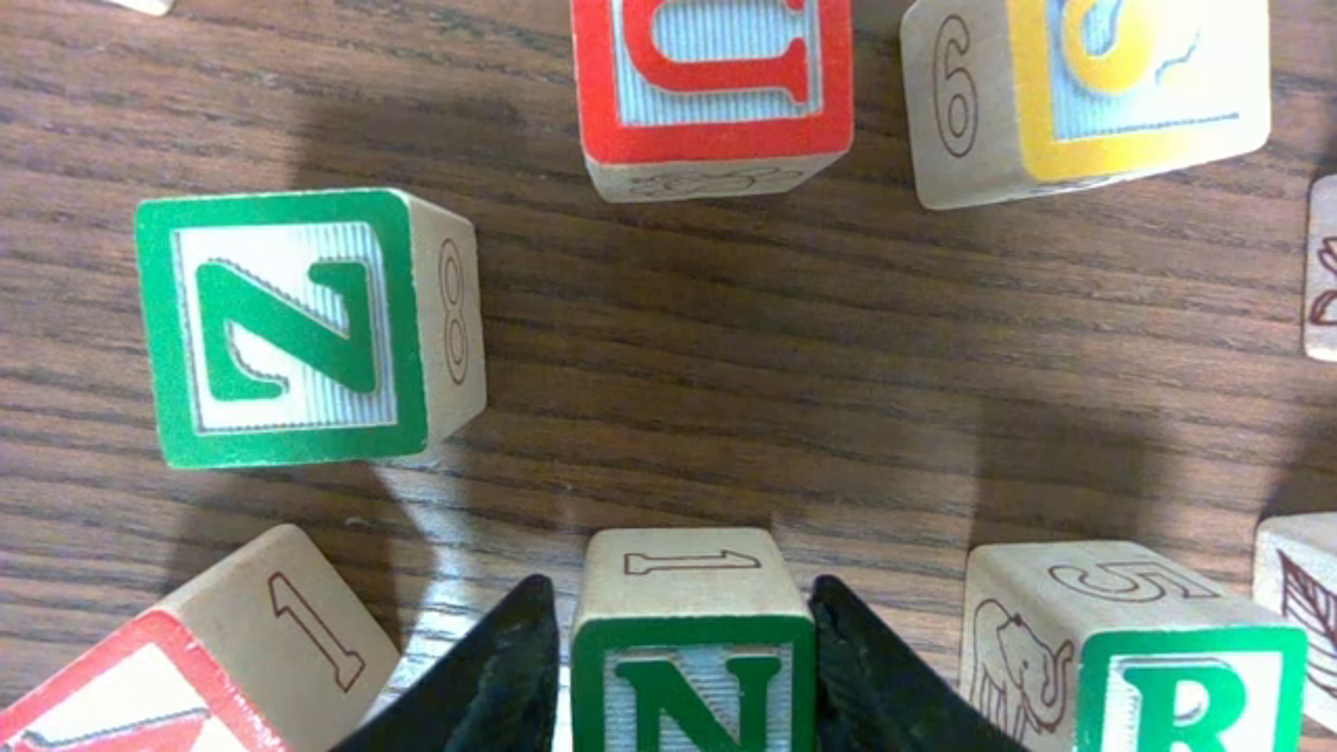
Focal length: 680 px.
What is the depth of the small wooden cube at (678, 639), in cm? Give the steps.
Physical size ≈ 2.7 cm
Edges: (573, 640), (813, 638)
Size in pixels = √((813 − 573)² + (640 − 638)²) = 240 px
Distance from the camera = focal length × physical size ÷ size in pixels = 680 × 2.7 ÷ 240 = 7.7 cm
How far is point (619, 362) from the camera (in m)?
0.106
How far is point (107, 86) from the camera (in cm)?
9.8
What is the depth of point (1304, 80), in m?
0.107
